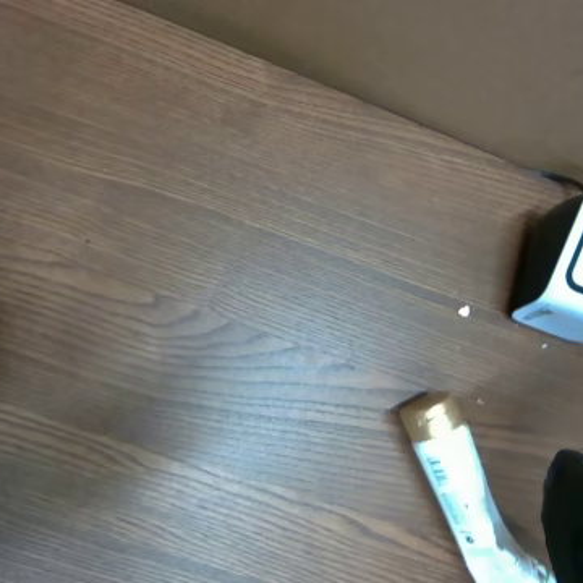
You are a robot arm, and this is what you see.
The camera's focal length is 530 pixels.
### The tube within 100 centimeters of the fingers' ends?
Yes

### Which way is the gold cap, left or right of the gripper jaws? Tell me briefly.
Right!

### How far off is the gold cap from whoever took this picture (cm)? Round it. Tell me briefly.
Around 44 centimeters.

